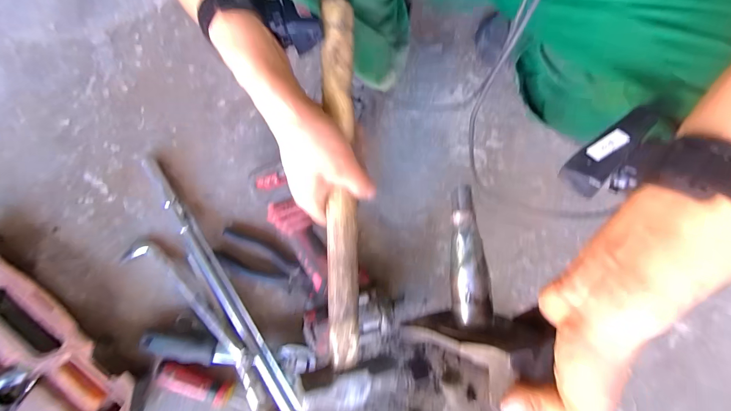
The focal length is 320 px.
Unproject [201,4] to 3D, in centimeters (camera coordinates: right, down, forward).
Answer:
(-13.8, -17.0, 27.0)

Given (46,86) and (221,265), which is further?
(46,86)

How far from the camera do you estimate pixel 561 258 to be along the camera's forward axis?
0.49 m

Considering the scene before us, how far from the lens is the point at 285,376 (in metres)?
0.42

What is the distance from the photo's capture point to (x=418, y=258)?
49.2 centimetres

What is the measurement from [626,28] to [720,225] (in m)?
0.19

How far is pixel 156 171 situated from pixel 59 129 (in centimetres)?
19.8

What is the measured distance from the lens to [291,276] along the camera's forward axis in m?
0.47

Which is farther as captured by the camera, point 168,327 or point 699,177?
point 168,327

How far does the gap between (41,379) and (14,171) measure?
330 mm

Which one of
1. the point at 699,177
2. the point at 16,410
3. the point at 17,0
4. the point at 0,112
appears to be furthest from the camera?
the point at 17,0

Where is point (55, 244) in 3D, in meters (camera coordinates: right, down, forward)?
(-0.471, 0.059, 0.486)

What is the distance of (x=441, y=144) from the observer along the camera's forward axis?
524mm

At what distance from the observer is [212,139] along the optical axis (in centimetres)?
52.0

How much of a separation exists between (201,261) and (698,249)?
1.694ft

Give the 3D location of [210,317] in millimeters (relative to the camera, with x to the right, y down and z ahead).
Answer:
(-212, 154, 439)

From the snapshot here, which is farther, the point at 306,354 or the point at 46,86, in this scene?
the point at 46,86

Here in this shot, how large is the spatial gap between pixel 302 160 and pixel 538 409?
266mm

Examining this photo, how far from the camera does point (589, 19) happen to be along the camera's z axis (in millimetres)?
290

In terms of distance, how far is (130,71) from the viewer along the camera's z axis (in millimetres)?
556

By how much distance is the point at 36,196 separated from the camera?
1.623 feet

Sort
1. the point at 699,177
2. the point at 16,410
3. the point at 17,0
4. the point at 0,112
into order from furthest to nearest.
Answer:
the point at 17,0, the point at 0,112, the point at 16,410, the point at 699,177

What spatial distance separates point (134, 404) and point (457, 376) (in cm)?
40.9
